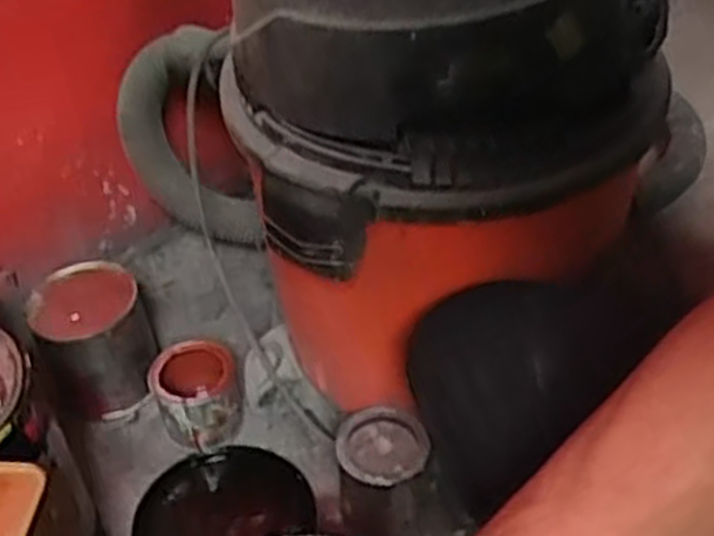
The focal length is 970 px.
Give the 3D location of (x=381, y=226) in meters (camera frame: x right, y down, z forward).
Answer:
(0.015, -0.026, 0.605)

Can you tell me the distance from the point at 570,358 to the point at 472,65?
17.2 centimetres

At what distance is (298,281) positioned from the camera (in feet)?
2.333

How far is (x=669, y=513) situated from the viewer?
375 millimetres

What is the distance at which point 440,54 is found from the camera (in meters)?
0.529

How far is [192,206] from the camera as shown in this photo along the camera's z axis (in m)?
0.916

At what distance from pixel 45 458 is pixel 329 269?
0.885 feet

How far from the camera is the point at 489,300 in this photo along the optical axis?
627 millimetres

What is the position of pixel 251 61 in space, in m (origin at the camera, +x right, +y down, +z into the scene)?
(-0.065, -0.128, 0.599)

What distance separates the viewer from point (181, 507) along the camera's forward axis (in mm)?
824

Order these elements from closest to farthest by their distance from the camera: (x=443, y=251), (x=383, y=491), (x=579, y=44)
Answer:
(x=579, y=44)
(x=443, y=251)
(x=383, y=491)

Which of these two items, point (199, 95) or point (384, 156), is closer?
point (384, 156)

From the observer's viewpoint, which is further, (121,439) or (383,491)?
(121,439)

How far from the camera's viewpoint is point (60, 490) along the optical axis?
74.7 cm

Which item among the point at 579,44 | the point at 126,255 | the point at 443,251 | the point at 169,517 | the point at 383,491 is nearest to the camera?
the point at 579,44

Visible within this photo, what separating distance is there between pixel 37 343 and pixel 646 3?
0.560 metres

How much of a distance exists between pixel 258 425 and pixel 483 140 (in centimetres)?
41.5

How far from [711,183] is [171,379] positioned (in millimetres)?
588

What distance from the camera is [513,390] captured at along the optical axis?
0.539 metres

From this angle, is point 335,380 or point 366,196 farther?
point 335,380

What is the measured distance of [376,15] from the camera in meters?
0.523

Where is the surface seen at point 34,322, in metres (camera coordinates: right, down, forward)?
(-0.275, 0.047, 0.833)

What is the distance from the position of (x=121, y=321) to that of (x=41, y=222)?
167mm
